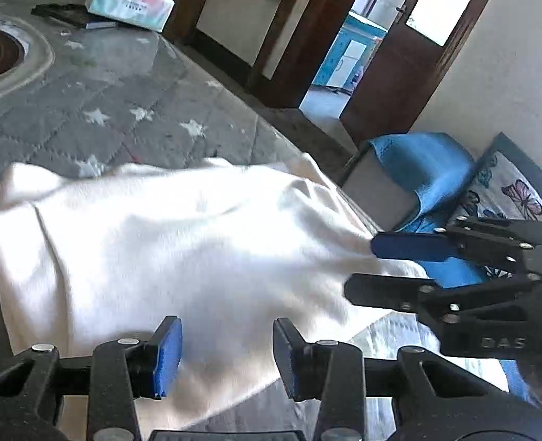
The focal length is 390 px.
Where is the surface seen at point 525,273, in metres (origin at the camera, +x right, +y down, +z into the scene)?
(0.139, 0.027, 0.177)

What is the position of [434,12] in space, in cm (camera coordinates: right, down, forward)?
(106.6, -130.5, 205.5)

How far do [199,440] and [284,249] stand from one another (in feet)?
0.621

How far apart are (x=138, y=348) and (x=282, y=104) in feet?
7.928

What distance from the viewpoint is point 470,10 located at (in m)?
1.428

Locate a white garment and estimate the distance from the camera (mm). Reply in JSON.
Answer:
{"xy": [183, 241], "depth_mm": 208}

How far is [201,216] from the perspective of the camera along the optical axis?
0.751 ft

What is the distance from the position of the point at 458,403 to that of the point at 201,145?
311 mm

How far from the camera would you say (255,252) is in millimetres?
229

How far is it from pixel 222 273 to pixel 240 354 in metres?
0.049

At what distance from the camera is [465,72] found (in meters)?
1.515

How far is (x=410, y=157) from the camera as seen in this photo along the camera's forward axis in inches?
40.36

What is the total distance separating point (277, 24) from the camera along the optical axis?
81.88 inches

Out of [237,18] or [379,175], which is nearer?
[379,175]

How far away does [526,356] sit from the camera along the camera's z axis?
0.147m

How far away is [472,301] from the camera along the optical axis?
6.63 inches

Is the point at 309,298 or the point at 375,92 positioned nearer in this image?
the point at 309,298

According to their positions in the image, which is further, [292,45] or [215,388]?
[292,45]
